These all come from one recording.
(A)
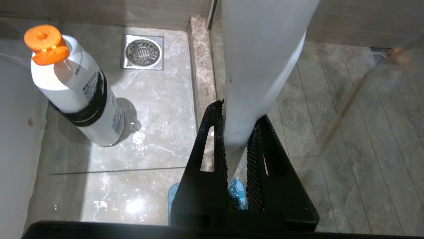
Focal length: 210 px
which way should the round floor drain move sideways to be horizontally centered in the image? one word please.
right
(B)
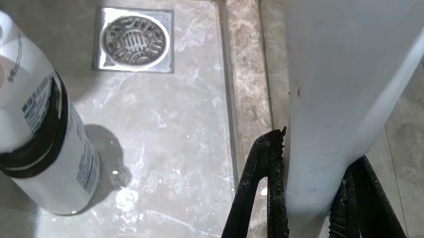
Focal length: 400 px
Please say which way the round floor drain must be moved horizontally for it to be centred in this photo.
right
